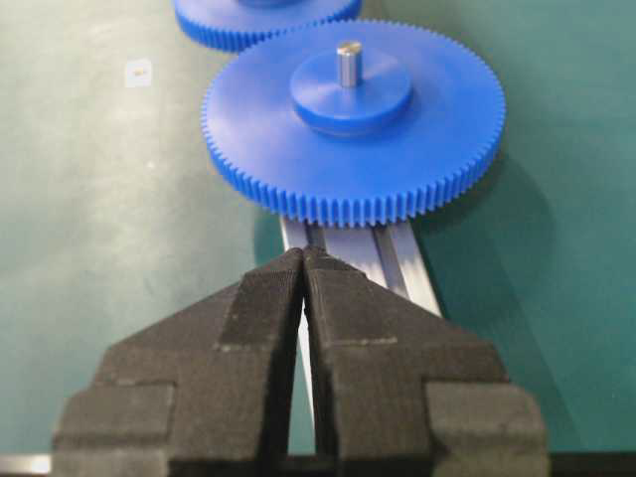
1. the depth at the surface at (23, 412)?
About 27.4 cm.
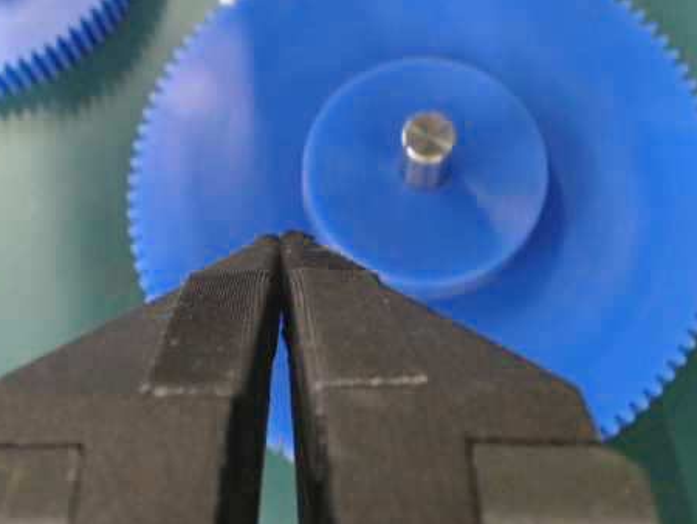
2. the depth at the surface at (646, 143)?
About 25.5 cm.
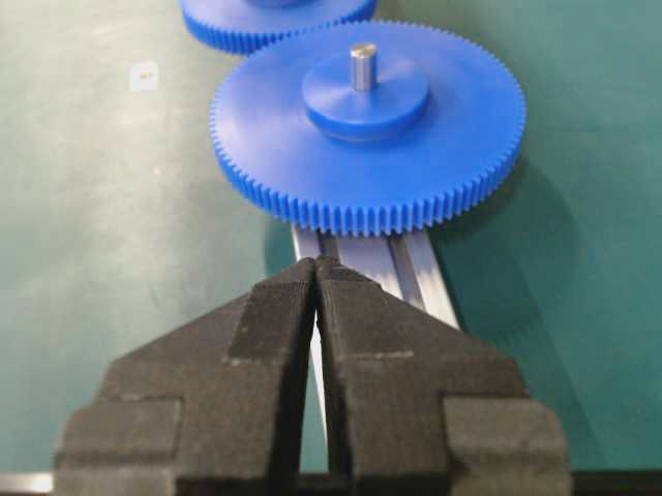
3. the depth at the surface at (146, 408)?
About 8.0 cm.
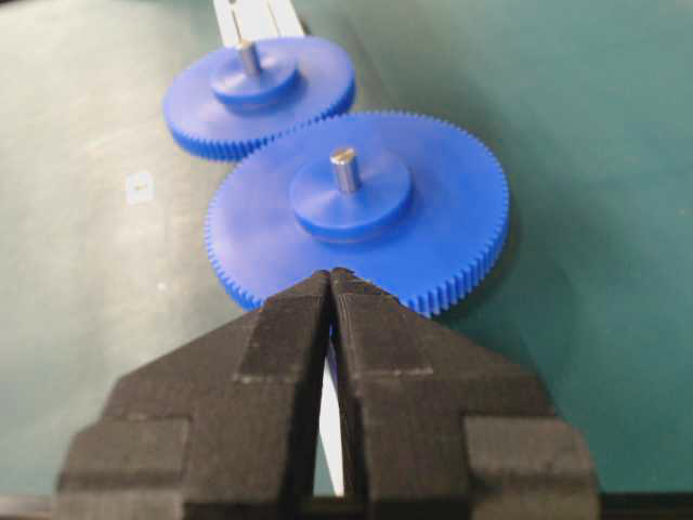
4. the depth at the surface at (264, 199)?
About 35.6 cm.
